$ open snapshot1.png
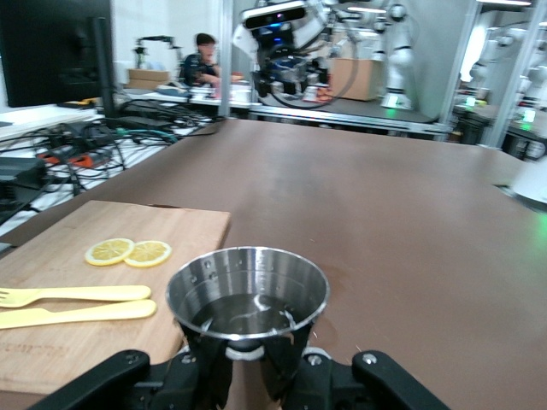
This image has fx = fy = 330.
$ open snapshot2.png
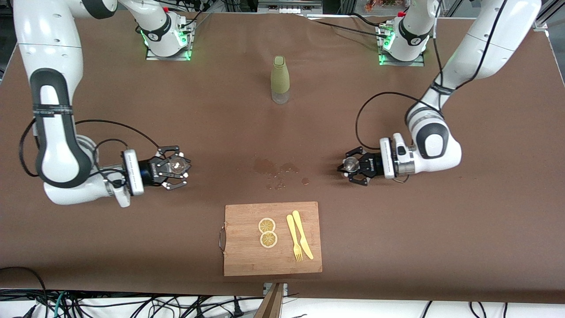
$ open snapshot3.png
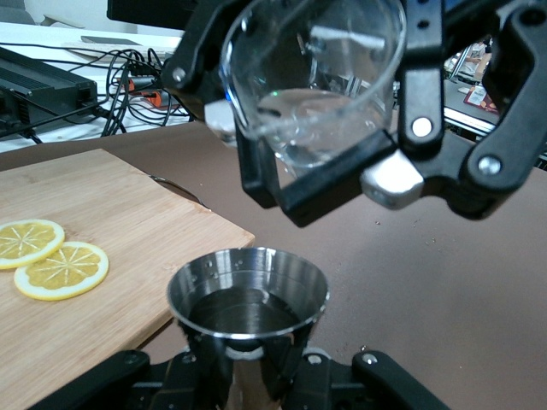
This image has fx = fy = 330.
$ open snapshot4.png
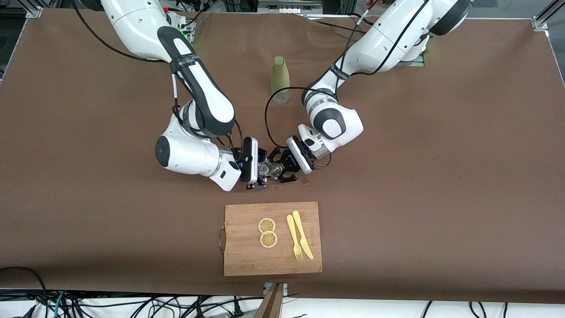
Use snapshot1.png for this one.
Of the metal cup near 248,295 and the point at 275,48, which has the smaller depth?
The metal cup near 248,295
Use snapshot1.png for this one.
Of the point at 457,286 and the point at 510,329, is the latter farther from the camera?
Nope
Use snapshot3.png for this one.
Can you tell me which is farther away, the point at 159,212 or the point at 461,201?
The point at 159,212
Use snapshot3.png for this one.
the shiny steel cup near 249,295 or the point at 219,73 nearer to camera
The shiny steel cup near 249,295
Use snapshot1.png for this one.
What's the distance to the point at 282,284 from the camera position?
11.8 cm
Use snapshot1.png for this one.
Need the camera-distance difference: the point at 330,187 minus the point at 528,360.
43.7 cm
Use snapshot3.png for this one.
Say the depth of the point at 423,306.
34.8 cm
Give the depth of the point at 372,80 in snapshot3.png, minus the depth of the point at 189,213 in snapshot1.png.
-42.8 cm
